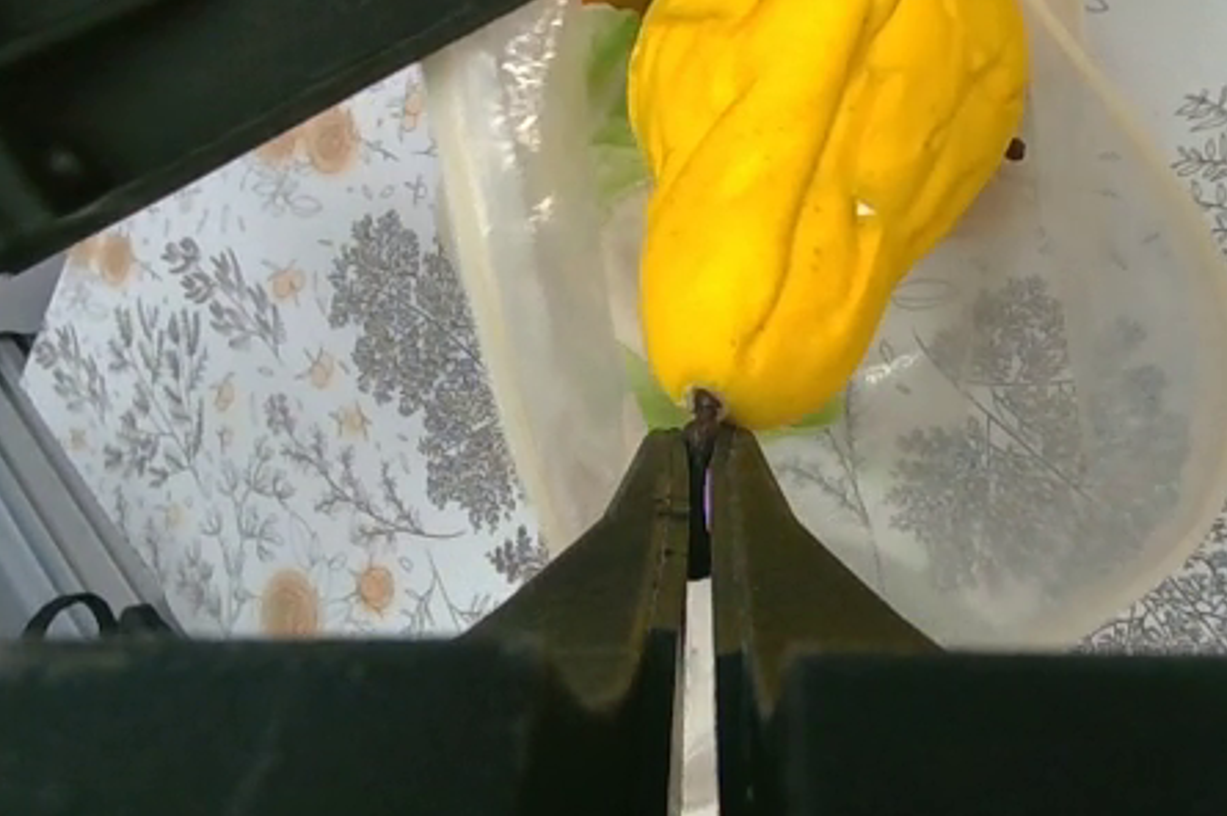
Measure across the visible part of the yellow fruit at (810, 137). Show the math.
Physical size ≈ 5.5 cm
Opposite edges: (645, 20), (944, 233)
Apparent size = √((944 − 645)² + (233 − 20)²) = 367 px
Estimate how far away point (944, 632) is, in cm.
30.2
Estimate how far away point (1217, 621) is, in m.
0.27
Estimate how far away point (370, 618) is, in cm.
42.9
